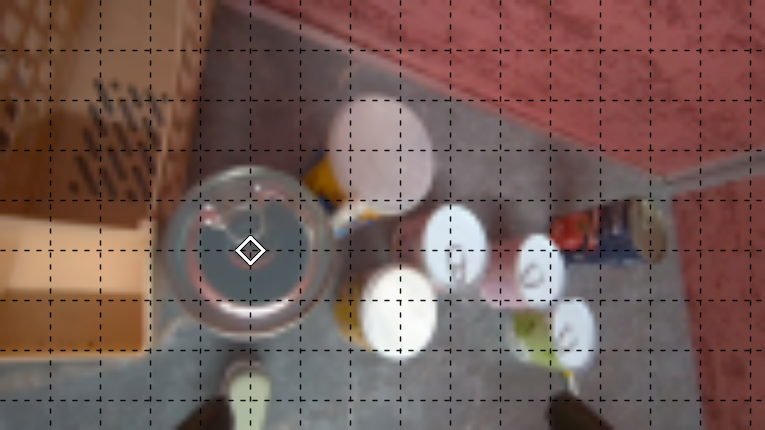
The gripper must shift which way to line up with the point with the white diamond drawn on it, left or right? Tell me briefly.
Left, I think.
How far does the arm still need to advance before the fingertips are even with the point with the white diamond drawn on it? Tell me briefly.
Looks like 9.1cm.
